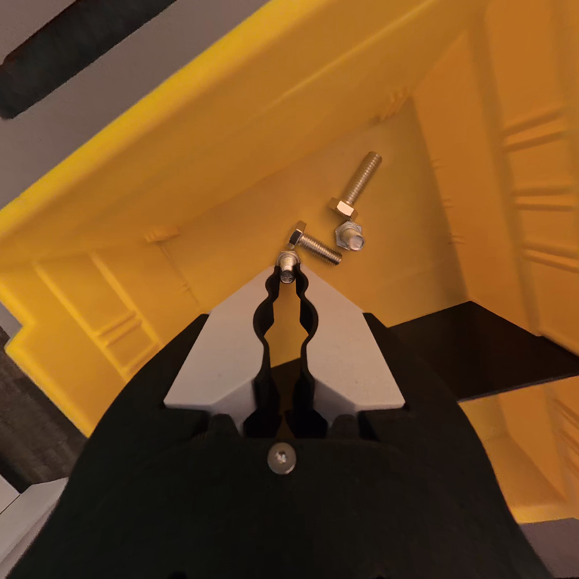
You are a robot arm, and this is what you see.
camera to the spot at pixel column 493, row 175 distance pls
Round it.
Roughly 0.10 meters
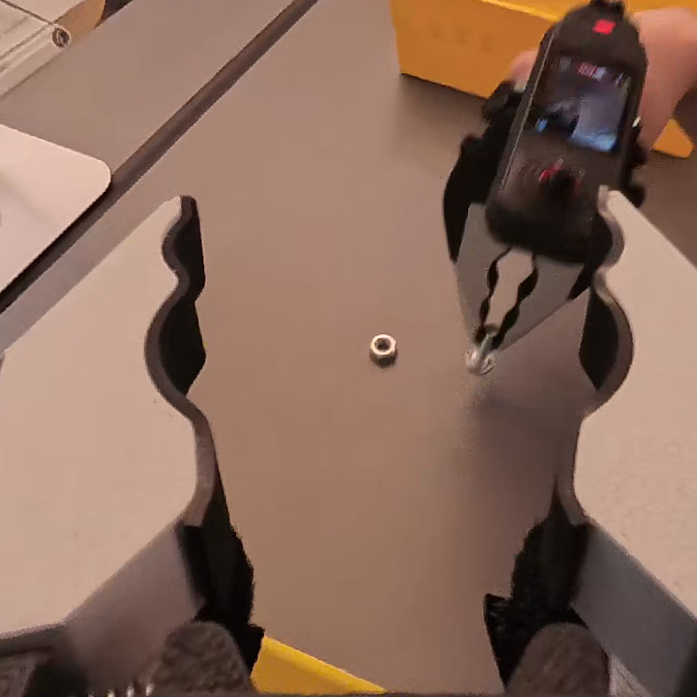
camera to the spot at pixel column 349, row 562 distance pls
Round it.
Roughly 0.40 meters
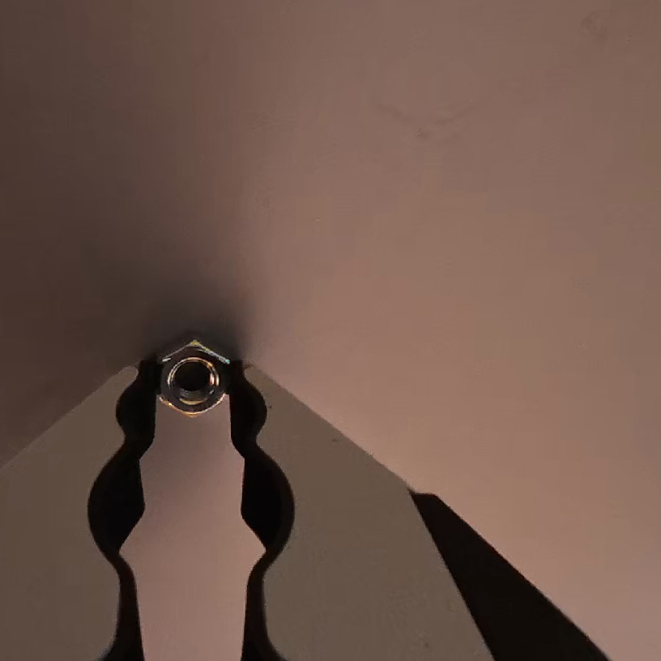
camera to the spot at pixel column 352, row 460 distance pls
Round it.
Roughly 0.10 meters
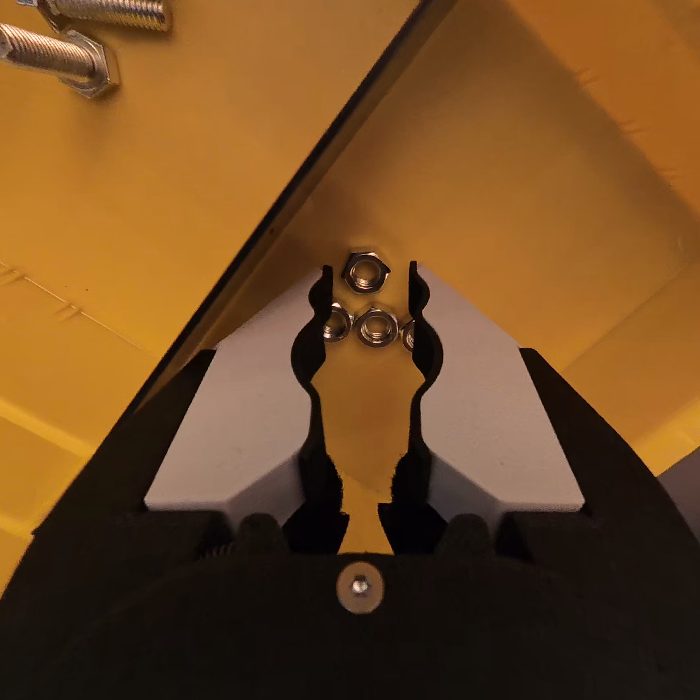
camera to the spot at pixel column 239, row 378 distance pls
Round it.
Roughly 0.09 meters
